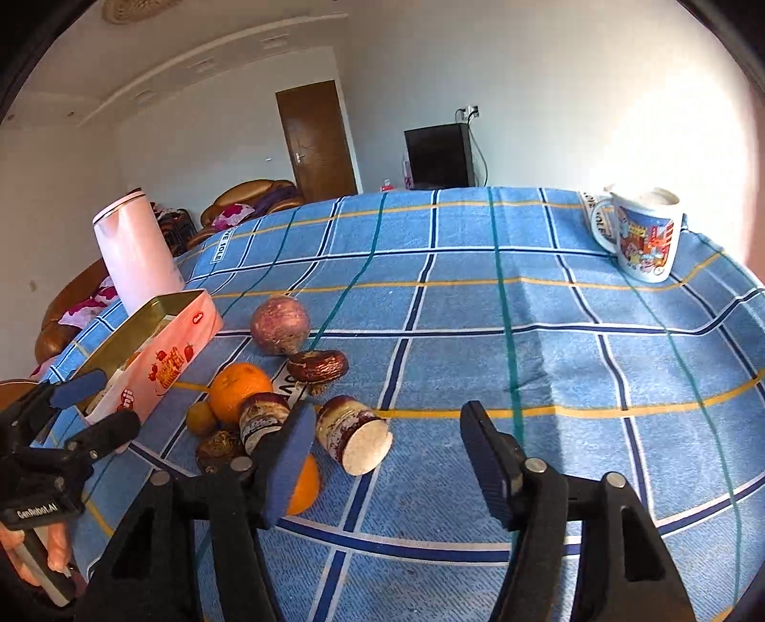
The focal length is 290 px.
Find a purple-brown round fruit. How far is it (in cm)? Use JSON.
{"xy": [280, 325], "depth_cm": 21.1}
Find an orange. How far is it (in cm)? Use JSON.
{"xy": [240, 381], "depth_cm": 16.9}
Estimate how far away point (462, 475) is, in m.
0.130
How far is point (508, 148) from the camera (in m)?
1.205
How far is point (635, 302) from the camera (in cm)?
20.6
